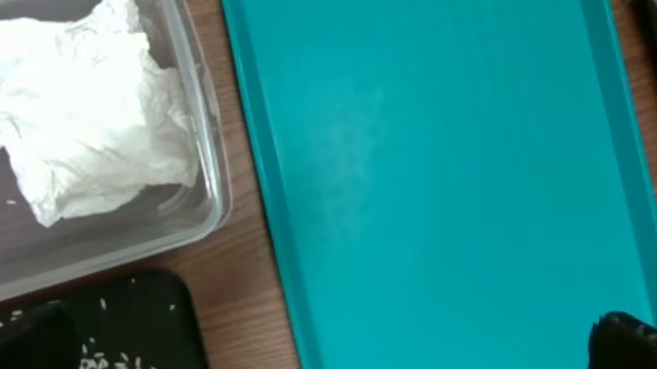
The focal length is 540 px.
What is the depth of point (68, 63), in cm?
34.4
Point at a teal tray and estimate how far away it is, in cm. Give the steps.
Pixel: (451, 160)
Endpoints: (267, 209), (637, 126)
Size in pixels = √((637 − 267)² + (209 − 126)²) = 379 px
Physical size ≈ 30.4 cm
Distance from the camera = focal length × physical size / size in pixels = 540 × 30.4 / 379 = 43.3 cm
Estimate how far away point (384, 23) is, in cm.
41.4
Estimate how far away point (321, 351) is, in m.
0.392
